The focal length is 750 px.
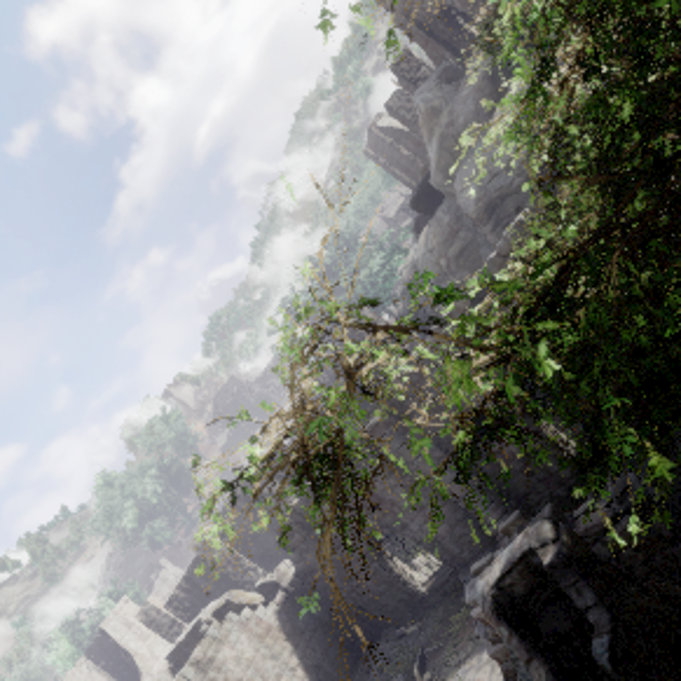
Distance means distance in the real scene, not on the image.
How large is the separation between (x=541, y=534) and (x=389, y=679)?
2055cm

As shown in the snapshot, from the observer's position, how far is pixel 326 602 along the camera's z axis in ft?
95.5

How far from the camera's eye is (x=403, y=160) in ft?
183

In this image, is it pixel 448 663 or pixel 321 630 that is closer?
pixel 448 663

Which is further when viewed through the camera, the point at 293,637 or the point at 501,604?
the point at 293,637

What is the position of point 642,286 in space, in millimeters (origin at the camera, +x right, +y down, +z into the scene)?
(1193, -182, 3149)

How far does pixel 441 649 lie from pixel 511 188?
1663cm

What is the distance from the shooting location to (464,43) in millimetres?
38555

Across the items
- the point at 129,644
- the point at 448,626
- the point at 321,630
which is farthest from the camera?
the point at 129,644

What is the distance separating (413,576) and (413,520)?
2.93 metres

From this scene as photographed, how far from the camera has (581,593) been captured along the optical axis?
263 inches

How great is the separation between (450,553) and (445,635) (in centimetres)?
289

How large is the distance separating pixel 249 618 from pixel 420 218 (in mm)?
26386

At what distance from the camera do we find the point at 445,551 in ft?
85.1

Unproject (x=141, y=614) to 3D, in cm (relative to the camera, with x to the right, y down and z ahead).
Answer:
(-1064, 1475, 3767)

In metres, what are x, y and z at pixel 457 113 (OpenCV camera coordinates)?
(4.57, -8.71, 32.26)

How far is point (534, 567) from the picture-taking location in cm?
716

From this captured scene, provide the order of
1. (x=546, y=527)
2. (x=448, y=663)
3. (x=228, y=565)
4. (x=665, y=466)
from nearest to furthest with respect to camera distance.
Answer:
1. (x=665, y=466)
2. (x=546, y=527)
3. (x=448, y=663)
4. (x=228, y=565)

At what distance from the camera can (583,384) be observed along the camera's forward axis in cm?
286

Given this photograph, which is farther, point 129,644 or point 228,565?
point 129,644

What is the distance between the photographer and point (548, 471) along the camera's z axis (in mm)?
23294

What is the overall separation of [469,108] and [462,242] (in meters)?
5.22

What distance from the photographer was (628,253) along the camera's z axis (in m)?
3.09
